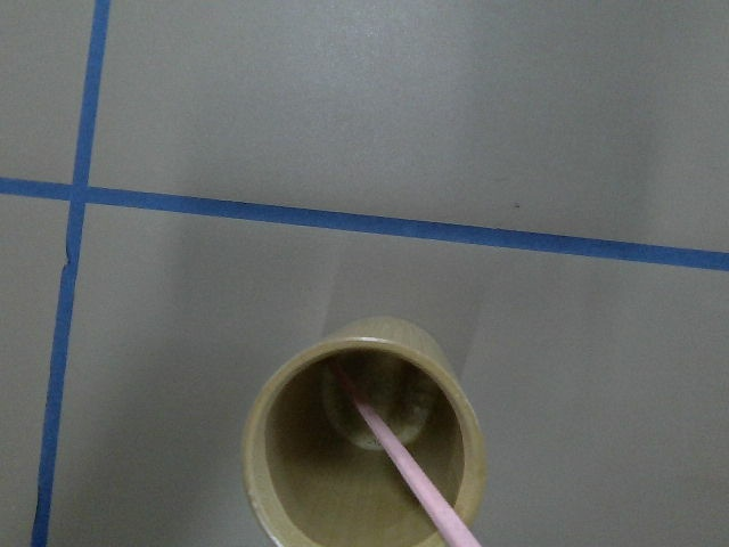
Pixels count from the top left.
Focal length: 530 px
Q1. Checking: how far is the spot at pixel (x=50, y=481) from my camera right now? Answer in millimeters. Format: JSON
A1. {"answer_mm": 319}

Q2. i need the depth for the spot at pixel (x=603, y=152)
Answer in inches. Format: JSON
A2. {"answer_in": 11.6}

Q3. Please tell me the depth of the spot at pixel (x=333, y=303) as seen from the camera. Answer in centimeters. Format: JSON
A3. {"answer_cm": 30.7}

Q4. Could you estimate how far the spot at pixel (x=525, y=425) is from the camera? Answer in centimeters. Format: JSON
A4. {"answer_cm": 29.9}

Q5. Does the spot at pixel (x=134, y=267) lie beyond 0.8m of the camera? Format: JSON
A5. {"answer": false}

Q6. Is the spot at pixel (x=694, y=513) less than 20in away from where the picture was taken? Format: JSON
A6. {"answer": true}

